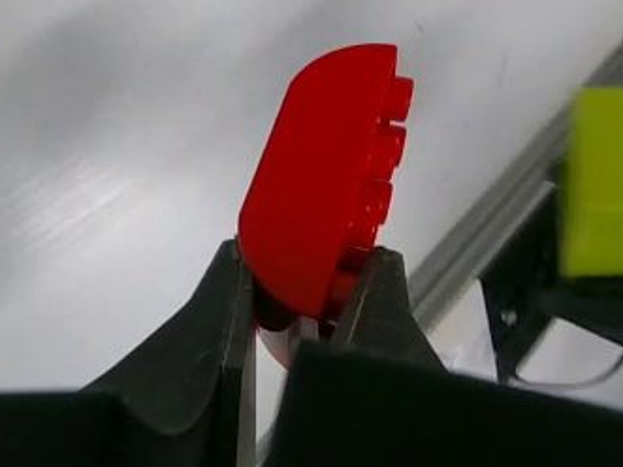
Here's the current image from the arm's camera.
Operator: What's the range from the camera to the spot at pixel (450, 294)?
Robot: 502 millimeters.
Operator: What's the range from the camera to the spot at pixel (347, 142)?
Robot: 137 millimeters.
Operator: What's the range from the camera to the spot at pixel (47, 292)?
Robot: 291 millimeters.
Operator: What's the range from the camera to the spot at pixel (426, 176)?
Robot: 467 millimeters.
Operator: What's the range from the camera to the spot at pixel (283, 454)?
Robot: 34 millimeters.
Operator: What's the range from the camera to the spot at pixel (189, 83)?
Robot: 319 millimeters.
